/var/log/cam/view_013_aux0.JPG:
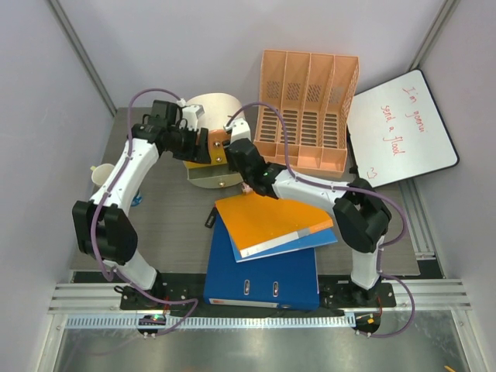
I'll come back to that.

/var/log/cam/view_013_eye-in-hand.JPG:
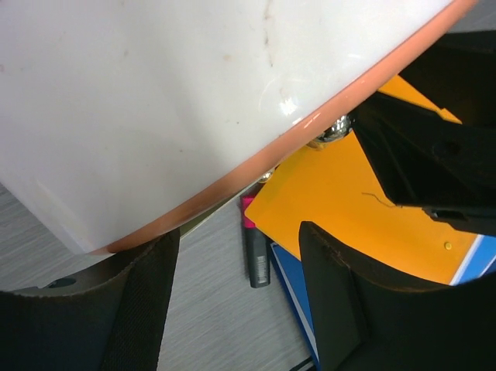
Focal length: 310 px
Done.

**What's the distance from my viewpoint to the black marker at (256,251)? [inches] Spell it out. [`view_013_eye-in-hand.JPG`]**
thirteen inches

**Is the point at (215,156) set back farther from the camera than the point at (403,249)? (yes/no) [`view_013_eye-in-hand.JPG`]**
no

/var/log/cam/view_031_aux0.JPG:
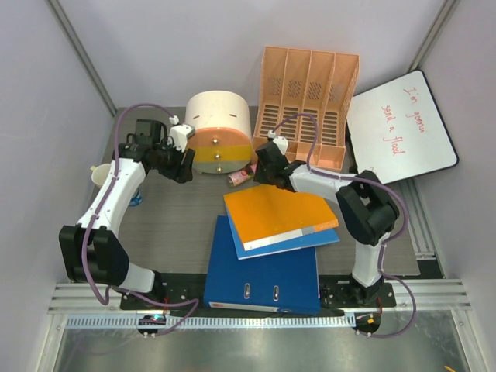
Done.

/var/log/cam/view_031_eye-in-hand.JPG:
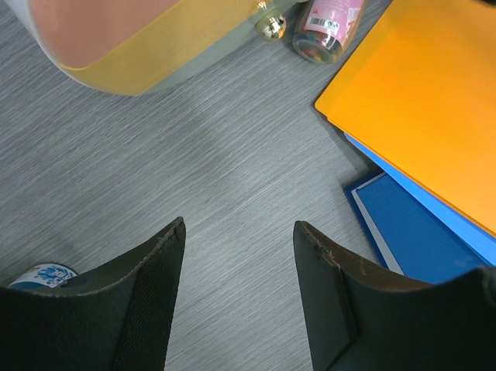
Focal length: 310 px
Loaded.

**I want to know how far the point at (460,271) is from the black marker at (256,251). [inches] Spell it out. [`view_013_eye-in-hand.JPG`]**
nine inches

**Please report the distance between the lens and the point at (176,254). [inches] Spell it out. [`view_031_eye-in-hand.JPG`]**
five inches

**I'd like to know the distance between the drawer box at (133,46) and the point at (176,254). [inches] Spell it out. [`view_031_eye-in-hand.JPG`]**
four inches

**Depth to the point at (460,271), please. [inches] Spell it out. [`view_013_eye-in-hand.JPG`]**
fourteen inches

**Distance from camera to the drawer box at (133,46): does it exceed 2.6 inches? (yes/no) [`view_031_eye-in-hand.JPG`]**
yes

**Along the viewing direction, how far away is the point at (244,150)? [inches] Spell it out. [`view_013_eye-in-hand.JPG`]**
three inches

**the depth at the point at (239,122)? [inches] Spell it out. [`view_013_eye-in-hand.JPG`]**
three inches

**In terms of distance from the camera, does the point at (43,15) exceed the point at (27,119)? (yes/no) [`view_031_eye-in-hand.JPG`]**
no

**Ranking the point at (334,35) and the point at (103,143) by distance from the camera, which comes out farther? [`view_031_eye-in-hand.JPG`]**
the point at (103,143)

